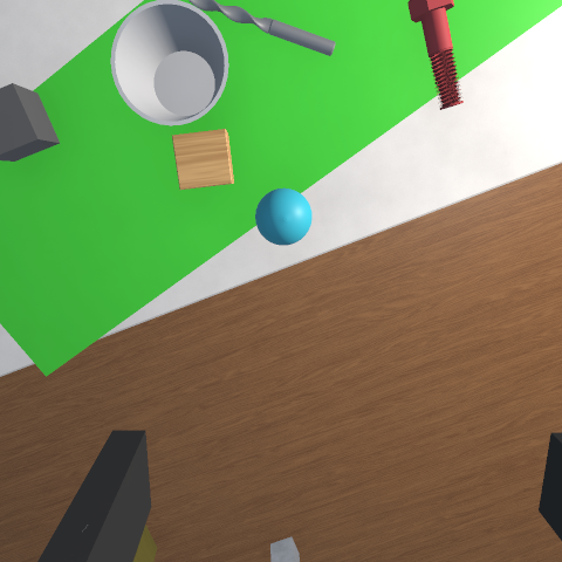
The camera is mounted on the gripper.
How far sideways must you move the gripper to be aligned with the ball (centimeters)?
Left: 0.7 centimetres

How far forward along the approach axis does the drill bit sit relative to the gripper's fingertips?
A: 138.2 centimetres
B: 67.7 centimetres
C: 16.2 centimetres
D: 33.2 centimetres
D

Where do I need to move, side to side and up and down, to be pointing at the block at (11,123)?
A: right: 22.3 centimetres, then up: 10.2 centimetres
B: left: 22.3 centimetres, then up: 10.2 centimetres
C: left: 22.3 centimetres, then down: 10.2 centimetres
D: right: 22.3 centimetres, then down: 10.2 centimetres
B

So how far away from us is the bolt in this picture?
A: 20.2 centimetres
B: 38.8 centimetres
B

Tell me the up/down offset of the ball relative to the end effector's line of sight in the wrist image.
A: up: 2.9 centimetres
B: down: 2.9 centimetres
A

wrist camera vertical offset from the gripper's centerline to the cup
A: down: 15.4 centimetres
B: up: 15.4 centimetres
B

